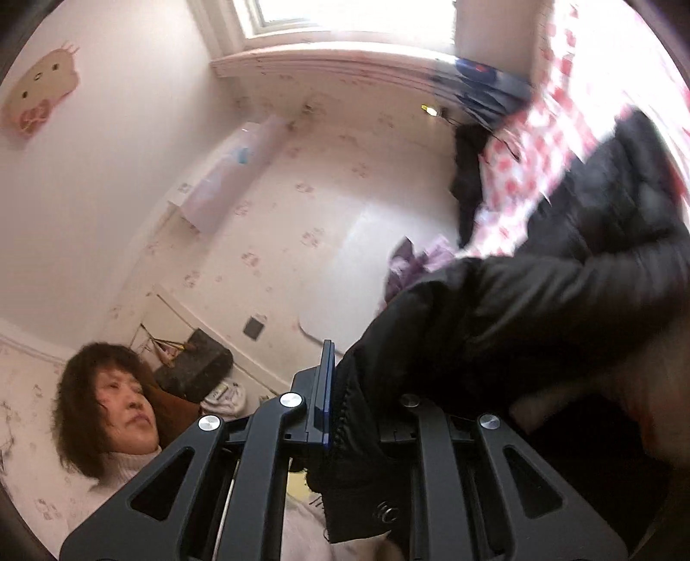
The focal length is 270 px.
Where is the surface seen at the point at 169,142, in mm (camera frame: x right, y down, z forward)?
(-1318, -1063, 1492)

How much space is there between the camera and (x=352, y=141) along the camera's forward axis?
5.452ft

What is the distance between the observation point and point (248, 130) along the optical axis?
1610 millimetres

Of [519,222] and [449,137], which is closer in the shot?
[519,222]

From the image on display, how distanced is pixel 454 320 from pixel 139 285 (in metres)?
2.064

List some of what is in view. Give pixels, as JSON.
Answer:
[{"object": "dark puffer jacket", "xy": [539, 302]}, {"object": "person", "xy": [108, 401]}]

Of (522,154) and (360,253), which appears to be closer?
(522,154)

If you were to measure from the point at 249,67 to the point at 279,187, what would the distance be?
1.004m

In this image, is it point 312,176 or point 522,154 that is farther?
point 312,176

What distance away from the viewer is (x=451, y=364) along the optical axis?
9.9 cm

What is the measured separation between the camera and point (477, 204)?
106.8cm

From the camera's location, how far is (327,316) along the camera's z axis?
122.2 cm

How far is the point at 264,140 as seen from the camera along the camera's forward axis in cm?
166.6

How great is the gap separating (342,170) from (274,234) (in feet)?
1.955

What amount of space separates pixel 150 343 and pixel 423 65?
2.144 meters

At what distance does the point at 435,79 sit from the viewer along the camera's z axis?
94.5 cm

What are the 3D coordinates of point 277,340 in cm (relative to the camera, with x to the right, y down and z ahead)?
(-31.1, 27.9, 121.1)

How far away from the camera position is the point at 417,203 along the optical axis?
4.588 ft
